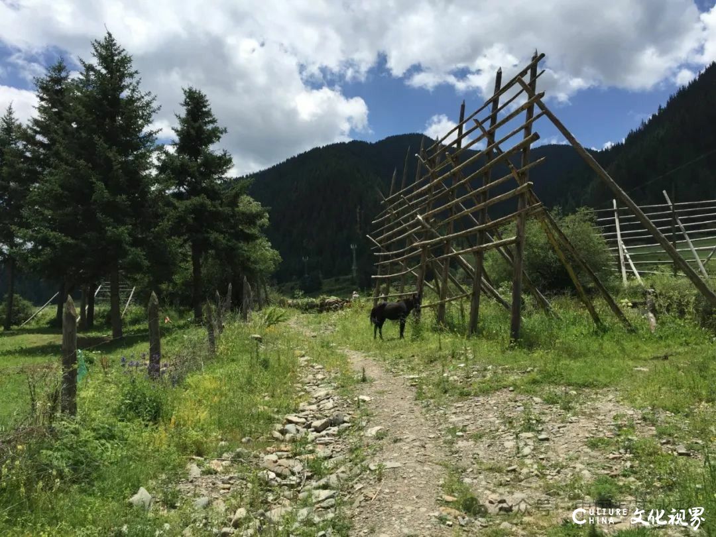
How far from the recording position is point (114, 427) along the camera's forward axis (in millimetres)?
5699

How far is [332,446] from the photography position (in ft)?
20.1

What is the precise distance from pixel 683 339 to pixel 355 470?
790cm

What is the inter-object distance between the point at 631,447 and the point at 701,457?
61cm

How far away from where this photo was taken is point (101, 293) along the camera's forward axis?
124 feet

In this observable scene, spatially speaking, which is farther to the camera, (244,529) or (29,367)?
(29,367)

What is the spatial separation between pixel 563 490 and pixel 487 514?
819mm

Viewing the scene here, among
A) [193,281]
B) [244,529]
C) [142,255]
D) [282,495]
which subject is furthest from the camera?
[193,281]

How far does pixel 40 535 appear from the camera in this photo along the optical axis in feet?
11.8

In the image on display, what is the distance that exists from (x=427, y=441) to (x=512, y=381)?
95.2 inches

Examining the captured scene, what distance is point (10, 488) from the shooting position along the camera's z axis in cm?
403

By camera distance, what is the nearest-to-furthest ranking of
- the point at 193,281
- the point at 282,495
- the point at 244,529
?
1. the point at 244,529
2. the point at 282,495
3. the point at 193,281

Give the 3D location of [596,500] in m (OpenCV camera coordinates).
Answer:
(2.18, 2.12, 3.82)

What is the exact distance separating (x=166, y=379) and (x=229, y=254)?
52.1ft

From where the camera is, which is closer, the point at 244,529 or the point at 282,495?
the point at 244,529

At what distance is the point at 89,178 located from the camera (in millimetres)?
18516

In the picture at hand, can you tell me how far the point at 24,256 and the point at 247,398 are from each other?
620 inches

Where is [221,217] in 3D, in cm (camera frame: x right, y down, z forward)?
(-738, -278, 2262)

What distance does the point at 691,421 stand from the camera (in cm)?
500

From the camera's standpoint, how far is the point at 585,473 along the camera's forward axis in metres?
4.35

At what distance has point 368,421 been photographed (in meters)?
6.70

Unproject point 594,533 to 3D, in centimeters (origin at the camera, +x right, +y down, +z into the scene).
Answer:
(189, 212, 334)

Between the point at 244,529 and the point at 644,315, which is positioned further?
the point at 644,315
